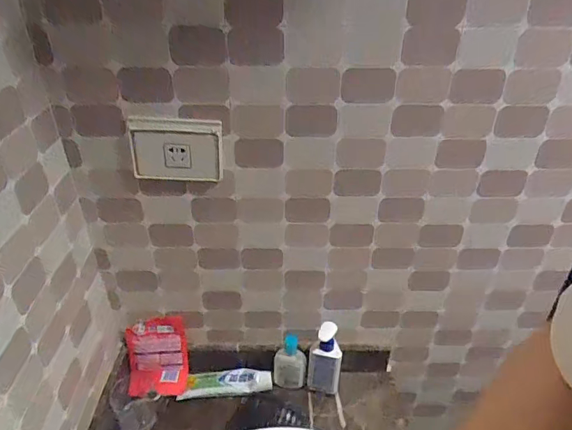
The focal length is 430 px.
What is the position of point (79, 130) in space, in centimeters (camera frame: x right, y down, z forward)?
(-29.8, -12.1, 62.3)

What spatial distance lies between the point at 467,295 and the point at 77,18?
0.76m

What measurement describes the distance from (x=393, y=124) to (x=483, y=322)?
0.46 meters

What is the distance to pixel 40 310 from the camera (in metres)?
0.58

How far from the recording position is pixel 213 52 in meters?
0.57

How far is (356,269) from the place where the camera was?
2.515 feet

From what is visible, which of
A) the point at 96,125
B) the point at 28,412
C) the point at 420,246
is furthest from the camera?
the point at 420,246

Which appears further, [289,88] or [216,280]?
[216,280]

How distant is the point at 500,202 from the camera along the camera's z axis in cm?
69.5

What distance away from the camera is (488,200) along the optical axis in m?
0.69

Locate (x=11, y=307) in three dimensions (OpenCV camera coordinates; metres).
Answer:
(-0.326, 0.110, 0.513)

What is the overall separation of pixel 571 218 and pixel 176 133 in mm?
642

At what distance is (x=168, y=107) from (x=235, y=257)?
279 millimetres

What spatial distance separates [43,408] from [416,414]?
772mm

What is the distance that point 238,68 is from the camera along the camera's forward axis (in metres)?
0.59

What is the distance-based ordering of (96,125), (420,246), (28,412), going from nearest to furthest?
1. (28,412)
2. (96,125)
3. (420,246)

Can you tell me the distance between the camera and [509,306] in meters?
0.81

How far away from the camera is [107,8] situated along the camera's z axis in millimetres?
543

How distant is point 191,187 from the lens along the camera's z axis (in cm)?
67.4

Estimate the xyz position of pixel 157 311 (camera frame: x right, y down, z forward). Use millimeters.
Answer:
(-245, 184, 826)

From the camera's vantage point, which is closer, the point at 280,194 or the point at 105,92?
the point at 105,92

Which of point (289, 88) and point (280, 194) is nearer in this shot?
point (289, 88)

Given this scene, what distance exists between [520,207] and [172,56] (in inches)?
22.66
